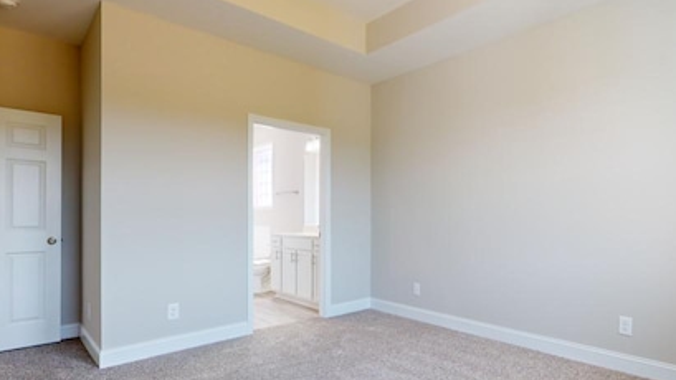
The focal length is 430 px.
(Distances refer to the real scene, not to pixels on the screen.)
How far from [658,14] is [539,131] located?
1069mm

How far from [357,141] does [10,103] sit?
303 centimetres

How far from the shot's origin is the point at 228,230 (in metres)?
3.93

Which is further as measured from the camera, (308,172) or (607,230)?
(308,172)

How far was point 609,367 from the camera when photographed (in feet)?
9.01

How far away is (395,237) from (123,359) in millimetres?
2648

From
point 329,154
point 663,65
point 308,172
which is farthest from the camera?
point 308,172

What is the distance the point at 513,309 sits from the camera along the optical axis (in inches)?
134

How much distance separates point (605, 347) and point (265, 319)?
10.4ft

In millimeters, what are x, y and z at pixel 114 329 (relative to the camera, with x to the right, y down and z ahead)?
(-1579, 1023, 3309)

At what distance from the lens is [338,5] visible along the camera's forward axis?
3.81 metres

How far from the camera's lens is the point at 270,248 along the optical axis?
6.48 m

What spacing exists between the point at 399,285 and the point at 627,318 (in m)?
2.29

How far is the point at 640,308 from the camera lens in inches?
103

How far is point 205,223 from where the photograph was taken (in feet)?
12.5

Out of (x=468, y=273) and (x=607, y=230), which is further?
(x=468, y=273)

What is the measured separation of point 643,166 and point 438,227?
6.20ft

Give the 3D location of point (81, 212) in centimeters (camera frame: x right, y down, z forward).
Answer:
(-221, 22, 413)

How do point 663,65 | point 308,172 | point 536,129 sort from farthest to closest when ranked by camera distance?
point 308,172 > point 536,129 > point 663,65

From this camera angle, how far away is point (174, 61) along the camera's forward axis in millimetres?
3721

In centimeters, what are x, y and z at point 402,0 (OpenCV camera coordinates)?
(57, -157, 364)

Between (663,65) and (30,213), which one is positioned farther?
(30,213)

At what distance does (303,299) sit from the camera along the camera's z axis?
17.2 ft
